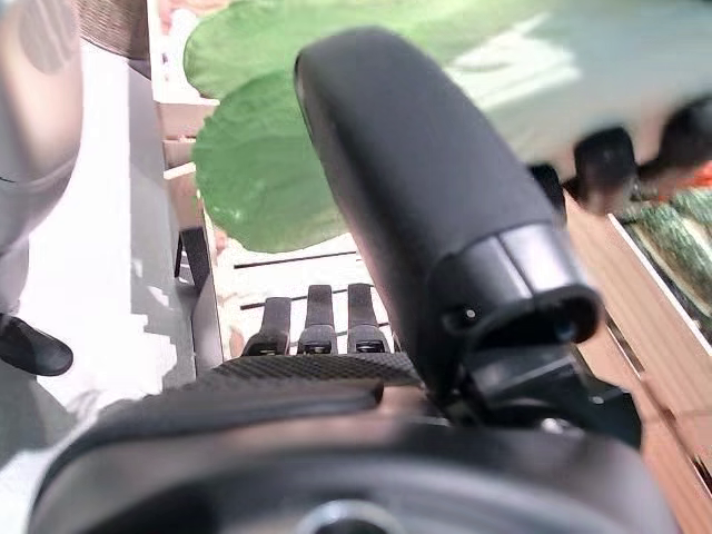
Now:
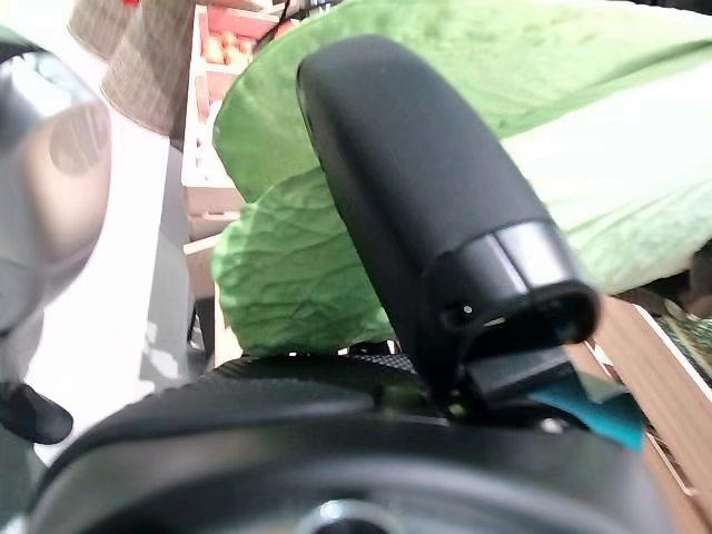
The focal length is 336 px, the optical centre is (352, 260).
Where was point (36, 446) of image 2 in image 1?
[38, 377]
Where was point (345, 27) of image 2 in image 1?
out of view
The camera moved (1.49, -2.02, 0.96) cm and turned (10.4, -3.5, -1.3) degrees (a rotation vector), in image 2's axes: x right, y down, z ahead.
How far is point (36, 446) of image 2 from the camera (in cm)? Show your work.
Match in image 1: (38, 377)
Lens distortion: too large to triangulate
Depth ≈ 55.3 cm
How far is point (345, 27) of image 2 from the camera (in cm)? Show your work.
Match in image 1: out of view, so can't triangulate
Depth ≈ 10.4 cm
